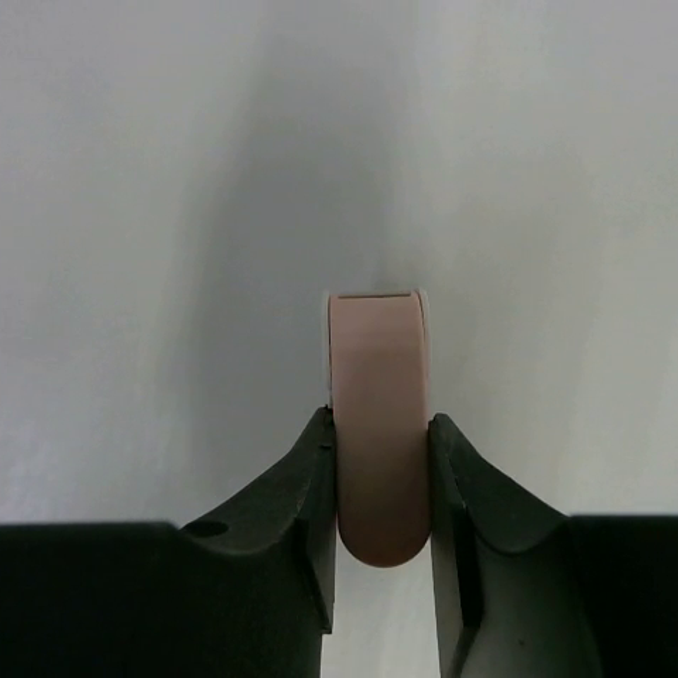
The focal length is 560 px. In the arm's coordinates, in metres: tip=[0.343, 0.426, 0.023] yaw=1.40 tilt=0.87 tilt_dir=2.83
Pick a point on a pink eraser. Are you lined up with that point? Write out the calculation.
Pink eraser: pixel (379, 383)
Spot straight below the gripper: (385, 426)
Offset right in the image ≈ -0.004 m
Offset up in the image ≈ 0.013 m
Image right, in the arm's axes = (cos(yaw), sin(yaw)) = (cos(1.40), sin(1.40)) = (0.170, 0.985)
Image up, in the arm's axes = (-sin(yaw), cos(yaw)) = (-0.985, 0.170)
Move = offset right * image right + offset up * image up = -0.004 * (0.170, 0.985) + 0.013 * (-0.985, 0.170) = (-0.013, -0.002) m
New position = tip + move = (0.343, 0.426) + (-0.013, -0.002) = (0.330, 0.424) m
Distance to move = sqrt((-0.013)^2 + (-0.002)^2) = 0.013 m
Lined up (within 0.02 m)? 0.013 < 0.02, so yes
